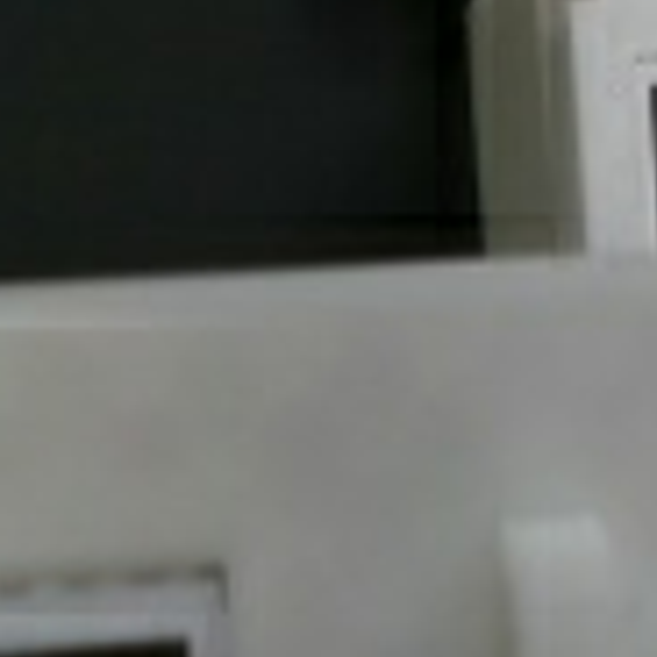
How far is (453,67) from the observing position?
253mm

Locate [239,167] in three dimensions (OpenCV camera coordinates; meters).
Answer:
(-0.018, -0.019, 0.244)

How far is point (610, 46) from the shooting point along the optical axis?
19.7cm

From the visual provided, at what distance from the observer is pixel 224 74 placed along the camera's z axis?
9.65 inches

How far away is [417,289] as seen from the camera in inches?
3.14

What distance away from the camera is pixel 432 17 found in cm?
25.3

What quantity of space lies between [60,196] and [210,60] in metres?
0.034

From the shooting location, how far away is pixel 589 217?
19.4 centimetres

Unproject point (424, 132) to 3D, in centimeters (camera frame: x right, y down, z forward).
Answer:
(2.1, -2.5, 25.1)

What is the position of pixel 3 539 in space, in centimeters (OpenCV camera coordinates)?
(-2.3, 0.8, 8.4)

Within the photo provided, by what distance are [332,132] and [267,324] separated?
0.552 ft

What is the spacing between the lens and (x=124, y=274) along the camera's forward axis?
0.239 m

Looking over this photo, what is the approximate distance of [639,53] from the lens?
19.8 centimetres

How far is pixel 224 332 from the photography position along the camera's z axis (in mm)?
81
